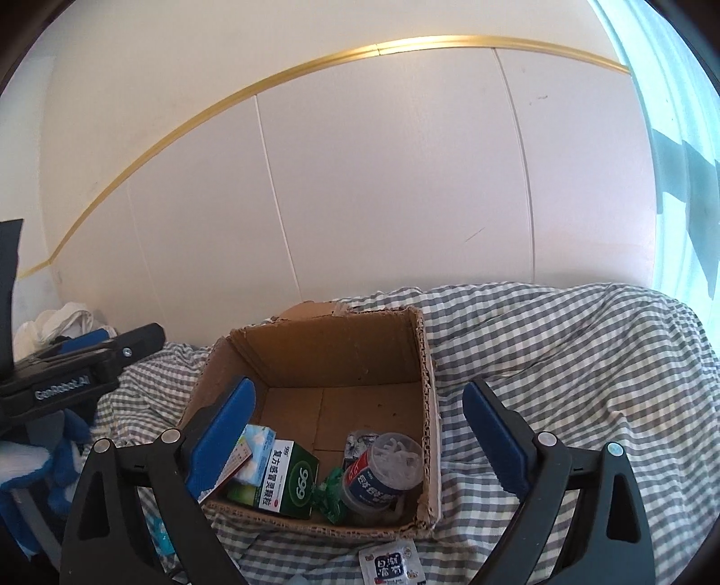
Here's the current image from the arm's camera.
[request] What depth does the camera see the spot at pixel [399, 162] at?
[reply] 365 mm.
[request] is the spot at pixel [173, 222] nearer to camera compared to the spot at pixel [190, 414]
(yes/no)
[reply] No.
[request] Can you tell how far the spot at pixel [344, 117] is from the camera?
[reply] 348 mm.
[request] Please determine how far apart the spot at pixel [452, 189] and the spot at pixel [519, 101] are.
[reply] 193 mm.
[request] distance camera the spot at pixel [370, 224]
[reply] 411 mm.
